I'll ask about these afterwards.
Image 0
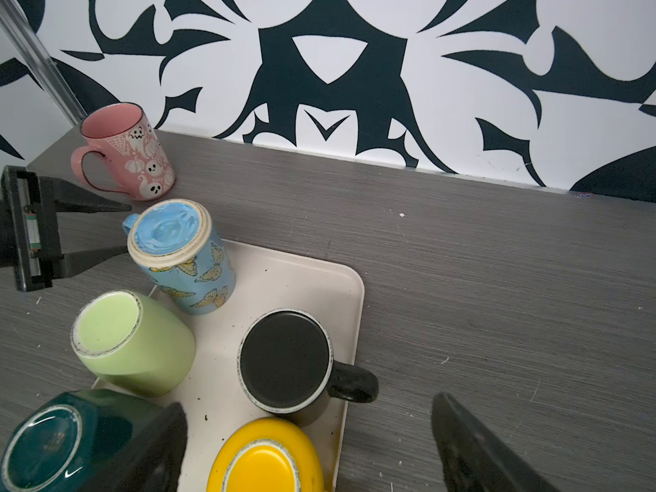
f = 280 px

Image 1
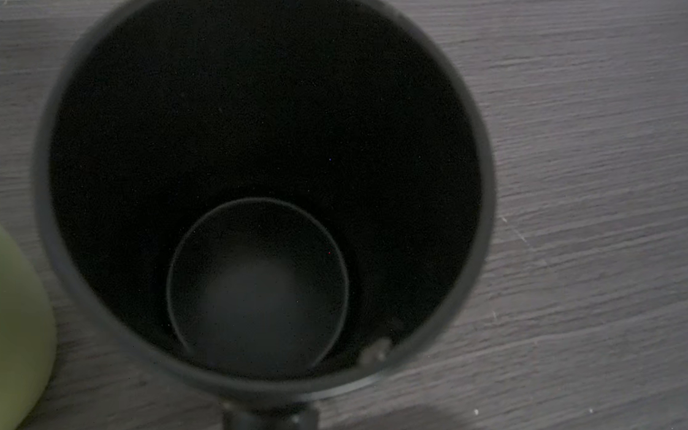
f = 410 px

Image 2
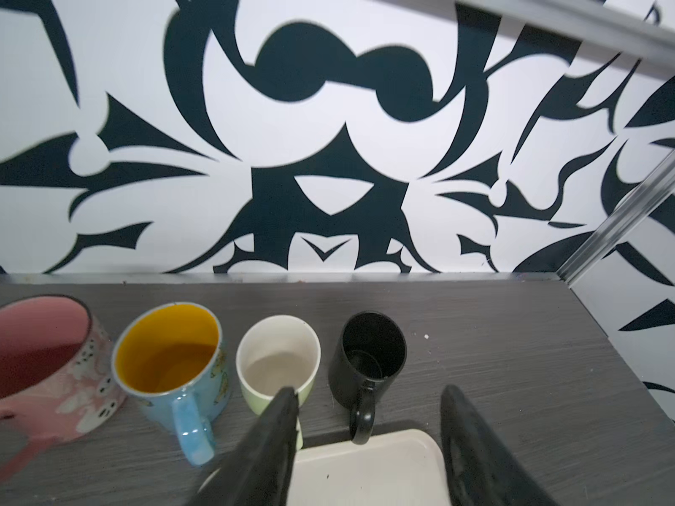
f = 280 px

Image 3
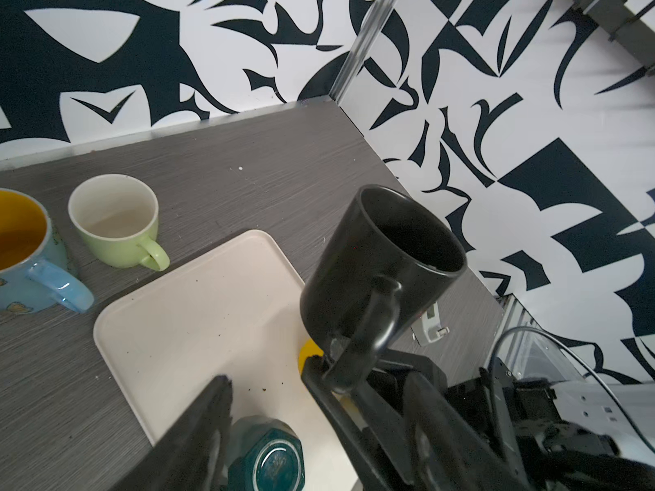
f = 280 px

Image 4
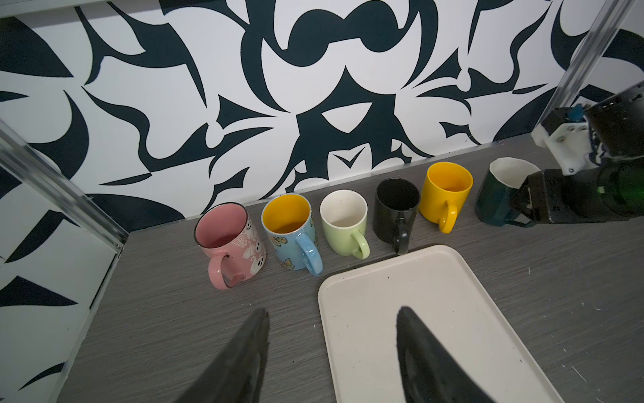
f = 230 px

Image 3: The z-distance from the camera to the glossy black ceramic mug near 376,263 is 15.6 centimeters.
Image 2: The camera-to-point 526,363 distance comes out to 45.2 centimeters.
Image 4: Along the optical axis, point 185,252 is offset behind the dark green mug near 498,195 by 7.8 centimeters.
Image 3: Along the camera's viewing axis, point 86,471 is 27.9 centimeters out.
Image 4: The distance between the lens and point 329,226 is 37.1 centimeters.
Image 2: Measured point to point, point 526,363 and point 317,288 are 37.2 centimeters apart.
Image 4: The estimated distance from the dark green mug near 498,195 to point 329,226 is 30.8 centimeters.
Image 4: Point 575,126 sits 29.5 centimeters from the camera.
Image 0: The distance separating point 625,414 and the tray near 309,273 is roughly 36.3 centimeters.
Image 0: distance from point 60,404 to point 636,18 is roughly 68.1 centimeters
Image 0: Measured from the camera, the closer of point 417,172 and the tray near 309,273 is the tray near 309,273.
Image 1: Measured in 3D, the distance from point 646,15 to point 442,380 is 28.7 centimeters.
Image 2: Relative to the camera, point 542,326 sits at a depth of 51.0 centimeters.
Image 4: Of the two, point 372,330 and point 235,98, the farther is point 235,98.
